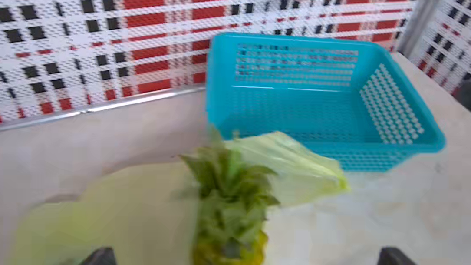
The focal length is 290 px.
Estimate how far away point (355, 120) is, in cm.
58.4
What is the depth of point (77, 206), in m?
0.41
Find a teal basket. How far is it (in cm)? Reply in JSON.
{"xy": [322, 89], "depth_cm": 63.7}
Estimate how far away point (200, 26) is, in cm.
57.5
